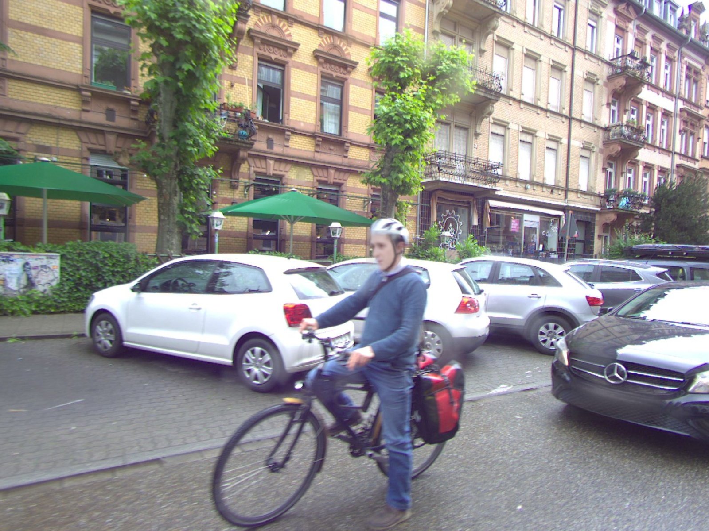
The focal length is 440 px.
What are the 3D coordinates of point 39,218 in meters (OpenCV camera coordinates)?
(-8.21, -1.17, 11.07)

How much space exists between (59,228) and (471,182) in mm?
14724

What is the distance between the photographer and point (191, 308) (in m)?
5.06

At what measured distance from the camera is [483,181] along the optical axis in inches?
730

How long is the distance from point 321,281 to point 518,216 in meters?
18.6

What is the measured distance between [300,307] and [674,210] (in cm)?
2513

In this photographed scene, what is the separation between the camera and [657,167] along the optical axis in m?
29.8

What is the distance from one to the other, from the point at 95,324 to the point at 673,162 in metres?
35.8

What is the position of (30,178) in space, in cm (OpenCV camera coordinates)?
(-658, -169, 860)

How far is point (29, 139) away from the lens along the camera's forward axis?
1087 cm

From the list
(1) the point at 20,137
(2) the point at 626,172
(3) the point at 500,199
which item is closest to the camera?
(1) the point at 20,137

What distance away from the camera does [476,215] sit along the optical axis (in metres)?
19.9

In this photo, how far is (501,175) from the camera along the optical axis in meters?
21.0

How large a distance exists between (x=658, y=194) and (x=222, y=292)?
27164 mm

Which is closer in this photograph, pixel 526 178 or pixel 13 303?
pixel 13 303

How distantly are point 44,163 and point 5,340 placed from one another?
16.7 feet

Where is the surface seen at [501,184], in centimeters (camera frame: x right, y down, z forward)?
(695, -367, 2099)

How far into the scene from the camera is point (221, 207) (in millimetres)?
11697

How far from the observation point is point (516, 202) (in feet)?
70.4

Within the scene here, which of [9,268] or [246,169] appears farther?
[246,169]

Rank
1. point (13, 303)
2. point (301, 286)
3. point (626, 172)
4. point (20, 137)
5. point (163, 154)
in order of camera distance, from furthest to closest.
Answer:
point (626, 172) → point (20, 137) → point (163, 154) → point (13, 303) → point (301, 286)

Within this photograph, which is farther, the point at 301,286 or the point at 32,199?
the point at 32,199

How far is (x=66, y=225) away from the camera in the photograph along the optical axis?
11.4 meters
